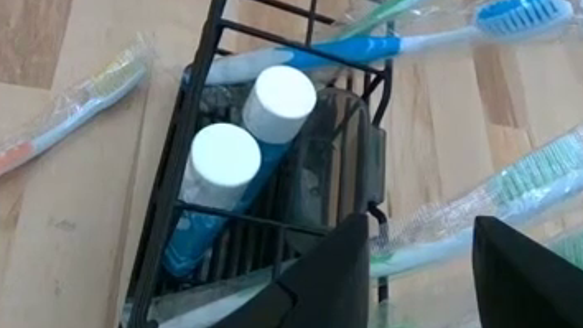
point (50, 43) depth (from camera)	28.6 cm
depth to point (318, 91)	21.7 cm
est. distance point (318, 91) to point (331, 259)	14.1 cm
